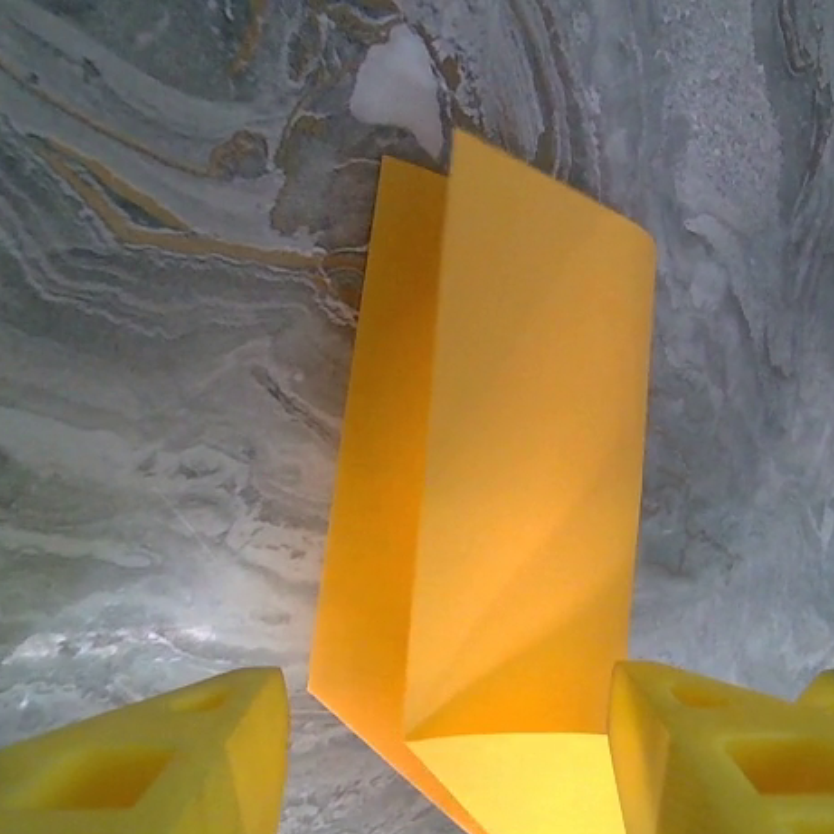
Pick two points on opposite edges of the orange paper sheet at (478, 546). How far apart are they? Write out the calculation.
Physical size ≈ 13.4 cm
Edge pixels: (466, 830), (496, 150)
Apparent size = √((496 - 466)² + (830 - 150)²) = 681 px
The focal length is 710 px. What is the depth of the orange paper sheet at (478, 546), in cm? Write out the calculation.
Distance = focal length × physical size / apparent size = 710 × 13.4 / 681 = 14.0 cm
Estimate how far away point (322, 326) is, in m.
0.120
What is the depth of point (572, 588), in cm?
15.3
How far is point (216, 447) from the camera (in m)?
0.112
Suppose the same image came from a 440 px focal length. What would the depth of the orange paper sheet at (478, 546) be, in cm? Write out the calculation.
Distance = focal length × physical size / apparent size = 440 × 13.4 / 681 = 8.7 cm
